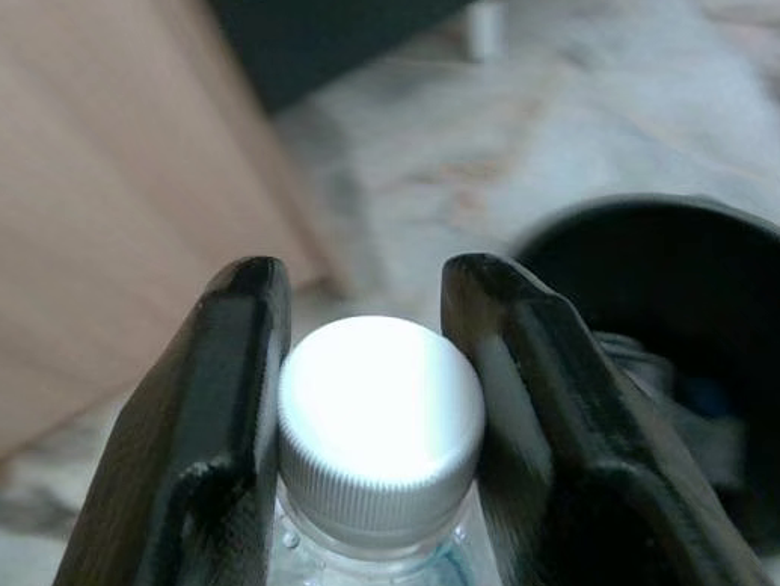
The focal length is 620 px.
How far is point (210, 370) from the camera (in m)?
0.064
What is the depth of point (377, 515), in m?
0.072
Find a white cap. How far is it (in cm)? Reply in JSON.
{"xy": [380, 397], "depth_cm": 7.7}
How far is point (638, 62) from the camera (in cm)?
89.3
